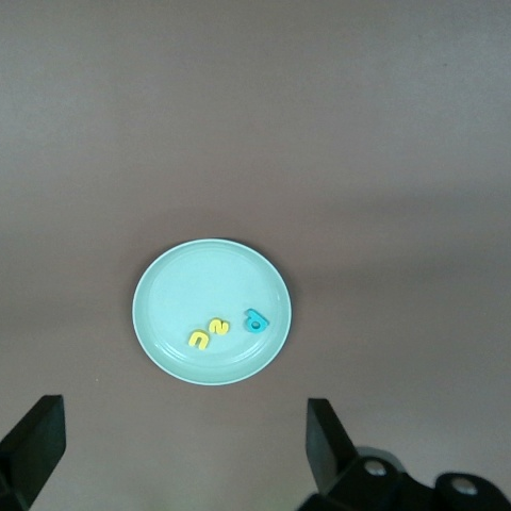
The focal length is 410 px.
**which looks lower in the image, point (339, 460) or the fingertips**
In the image, point (339, 460) appears lower than the fingertips.

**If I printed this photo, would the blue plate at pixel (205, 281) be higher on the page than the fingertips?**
Yes.

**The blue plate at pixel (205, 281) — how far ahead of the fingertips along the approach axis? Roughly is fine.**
14 inches in the pointing direction.

